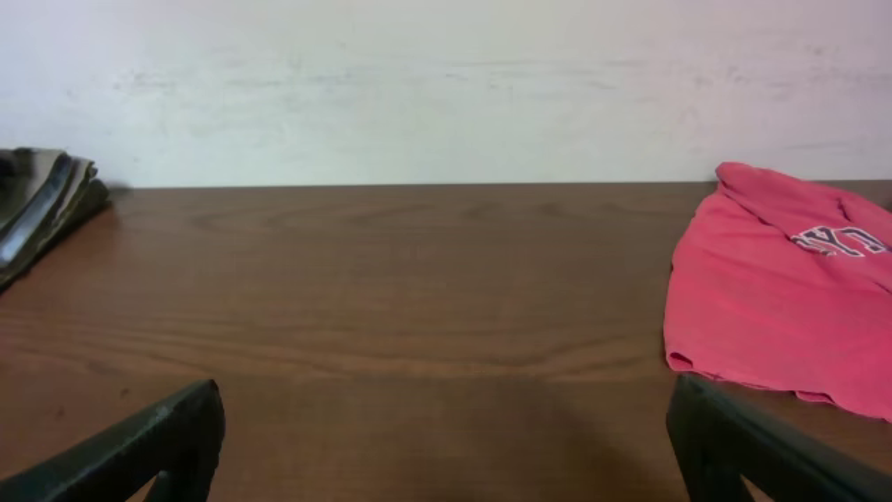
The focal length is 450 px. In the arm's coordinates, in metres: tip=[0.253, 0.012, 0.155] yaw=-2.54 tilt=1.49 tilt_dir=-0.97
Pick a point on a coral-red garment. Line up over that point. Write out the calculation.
Coral-red garment: at (778, 325)
Going straight down, the gripper lands: below the picture
Error right in the picture ≈ 0.244 m
Error up in the picture ≈ 0.201 m
Picture right, in the arm's axes = (cos(yaw), sin(yaw)) = (cos(-2.54), sin(-2.54)) = (-0.824, -0.566)
Picture up, in the arm's axes = (-sin(yaw), cos(yaw)) = (0.566, -0.824)
Move = error right × picture right + error up × picture up = 0.244 × (-0.824, -0.566) + 0.201 × (0.566, -0.824) = (-0.087, -0.304) m
New position = tip + move = (0.253, 0.012) + (-0.087, -0.304) = (0.166, -0.292) m
Distance to move = √((-0.087)² + (-0.304)²) = 0.316 m
Lined up to begin with (within 0.02 m)? 0.316 ≥ 0.02, so no
